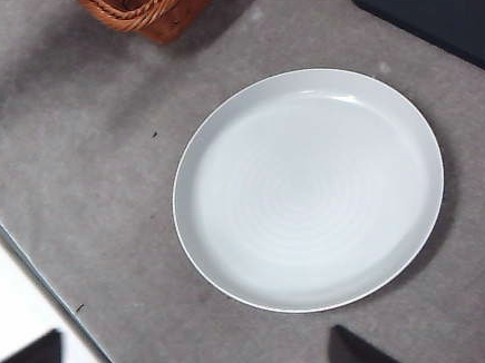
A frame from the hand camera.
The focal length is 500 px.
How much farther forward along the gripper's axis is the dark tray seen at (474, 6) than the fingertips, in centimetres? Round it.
29 centimetres
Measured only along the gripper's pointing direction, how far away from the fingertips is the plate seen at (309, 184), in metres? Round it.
0.25 metres
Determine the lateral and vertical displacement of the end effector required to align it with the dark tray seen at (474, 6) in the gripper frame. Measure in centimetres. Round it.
20 centimetres right; 9 centimetres up
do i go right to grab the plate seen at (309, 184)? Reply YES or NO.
YES
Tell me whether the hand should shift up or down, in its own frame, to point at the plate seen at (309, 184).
down
